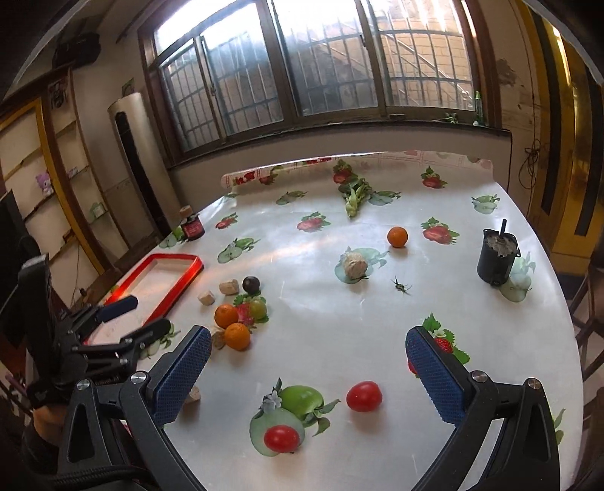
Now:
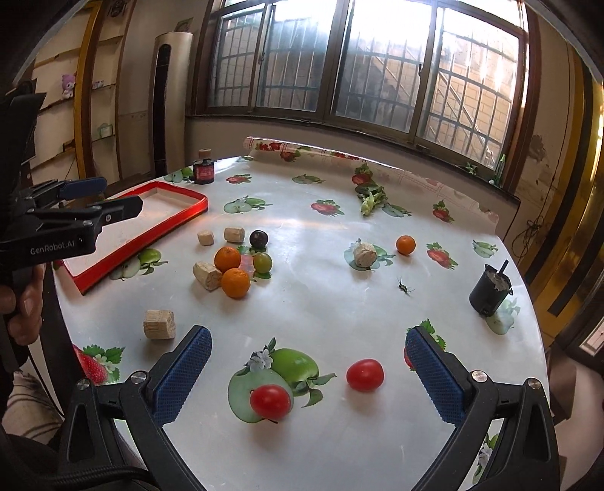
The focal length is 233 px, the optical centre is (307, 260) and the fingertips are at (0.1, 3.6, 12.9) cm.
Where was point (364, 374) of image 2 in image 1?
[362, 396]
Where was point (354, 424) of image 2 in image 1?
[361, 443]
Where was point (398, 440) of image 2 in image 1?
[406, 449]
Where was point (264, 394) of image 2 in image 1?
[273, 435]
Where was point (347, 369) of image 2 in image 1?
[346, 396]
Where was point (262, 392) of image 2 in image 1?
[272, 433]
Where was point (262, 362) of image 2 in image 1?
[272, 403]
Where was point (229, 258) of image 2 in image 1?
[225, 316]
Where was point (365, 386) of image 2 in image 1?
[366, 407]
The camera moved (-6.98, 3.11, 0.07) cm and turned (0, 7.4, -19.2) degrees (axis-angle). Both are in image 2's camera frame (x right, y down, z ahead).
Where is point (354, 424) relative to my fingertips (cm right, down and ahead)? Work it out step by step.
Match in image 1: (361, 443)
Lens distortion: too large to triangulate
Depth ~ 16.5 cm
Right of the camera ~ 4.1 cm
Down from the camera ~ 14.5 cm
Offset = (right, down, depth) - fingertips = (4.1, 14.5, 16.5) - (0.1, 3.6, 12.9) = (4.0, 10.9, 3.6) cm
Between the fingers? no
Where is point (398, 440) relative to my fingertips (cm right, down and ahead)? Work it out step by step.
Match in image 1: (406, 449)
Lens distortion: too large to triangulate
Depth ~ 15.2 cm
Right of the camera ~ 8.2 cm
Down from the camera ~ 16.3 cm
Offset = (right, down, depth) - fingertips = (8.2, 16.3, 15.2) - (0.1, 3.6, 12.9) = (8.1, 12.7, 2.3) cm
Between the fingers? no
